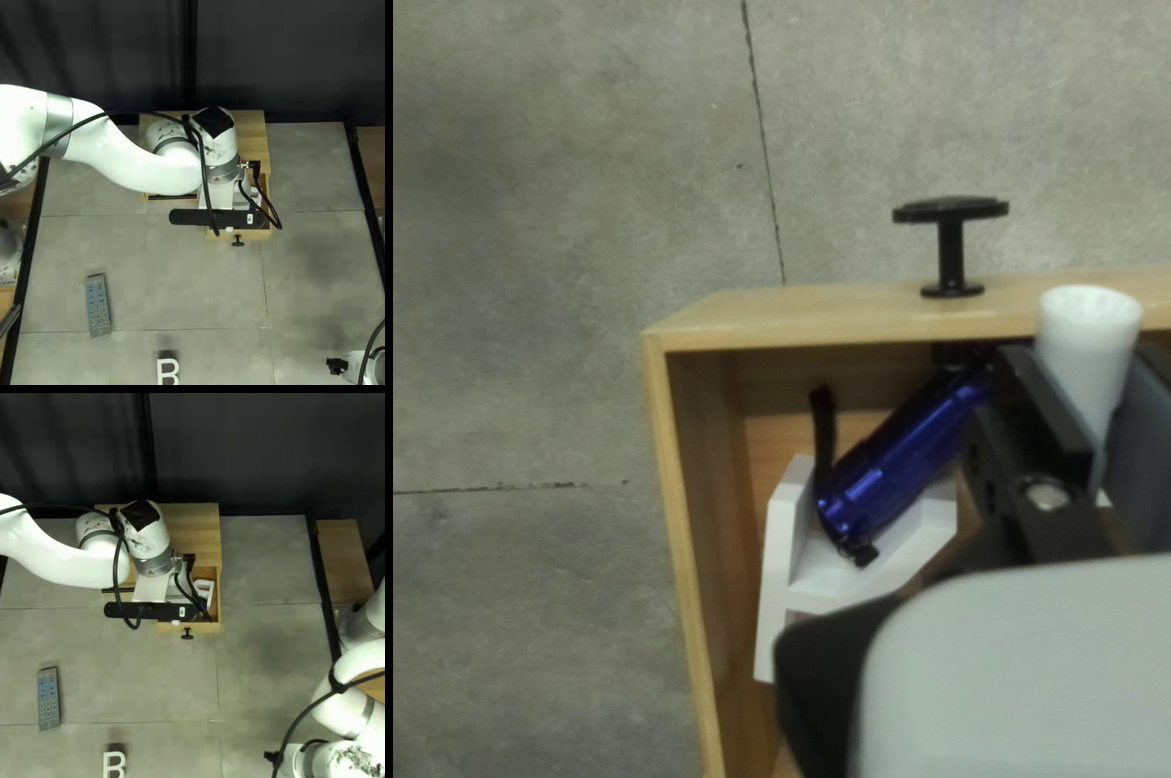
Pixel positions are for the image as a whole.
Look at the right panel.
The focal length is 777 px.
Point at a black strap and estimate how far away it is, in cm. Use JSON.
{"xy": [821, 430], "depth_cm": 26.1}
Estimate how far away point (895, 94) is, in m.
0.304
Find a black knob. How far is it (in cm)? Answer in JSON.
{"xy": [952, 246], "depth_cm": 20.7}
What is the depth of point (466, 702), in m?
0.480
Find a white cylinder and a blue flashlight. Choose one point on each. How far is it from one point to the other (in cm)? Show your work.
White cylinder: pixel (1090, 347), depth ≈ 14.5 cm
Blue flashlight: pixel (895, 462), depth ≈ 23.7 cm
Offset in the image plane ≈ 3.9 cm
Depth offset = 23.7 - 14.5 = 9.2 cm
Total distance = √(offset in the image plane² + depth offset²) = √(3.9² + 9.2²) = 10.0 cm
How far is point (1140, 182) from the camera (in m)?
0.297
